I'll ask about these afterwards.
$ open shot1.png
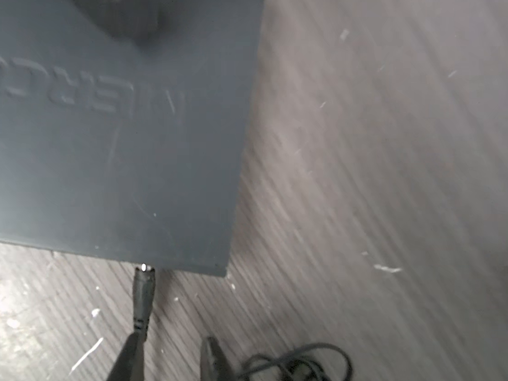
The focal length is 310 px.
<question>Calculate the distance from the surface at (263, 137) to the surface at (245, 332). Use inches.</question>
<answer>3.2</answer>
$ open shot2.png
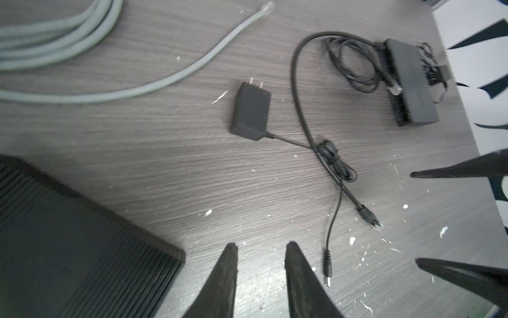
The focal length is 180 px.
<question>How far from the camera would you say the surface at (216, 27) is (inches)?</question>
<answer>8.6</answer>
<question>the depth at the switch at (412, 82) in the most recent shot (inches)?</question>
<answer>13.5</answer>
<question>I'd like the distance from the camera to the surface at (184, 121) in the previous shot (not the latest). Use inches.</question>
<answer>4.3</answer>
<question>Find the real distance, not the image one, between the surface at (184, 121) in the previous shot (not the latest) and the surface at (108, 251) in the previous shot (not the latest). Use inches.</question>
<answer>2.0</answer>
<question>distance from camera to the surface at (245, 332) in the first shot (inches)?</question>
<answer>5.5</answer>
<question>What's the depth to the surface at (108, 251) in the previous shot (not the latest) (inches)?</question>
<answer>3.9</answer>
